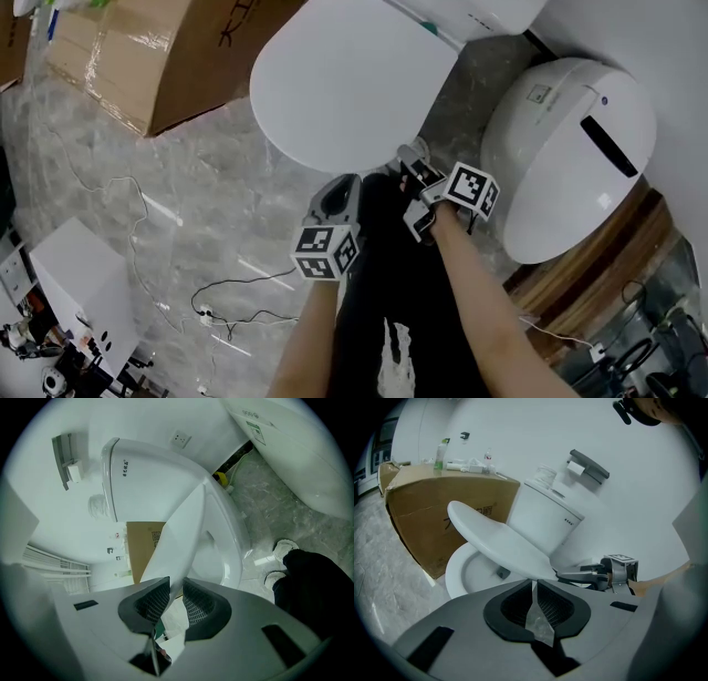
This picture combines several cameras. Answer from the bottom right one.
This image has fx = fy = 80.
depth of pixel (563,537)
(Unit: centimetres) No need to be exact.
42 centimetres
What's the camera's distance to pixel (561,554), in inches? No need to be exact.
31 inches
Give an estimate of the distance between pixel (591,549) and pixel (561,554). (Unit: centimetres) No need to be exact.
27 centimetres
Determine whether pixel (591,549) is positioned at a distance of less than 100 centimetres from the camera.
yes
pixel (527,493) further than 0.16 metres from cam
yes
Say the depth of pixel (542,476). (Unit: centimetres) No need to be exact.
35 centimetres
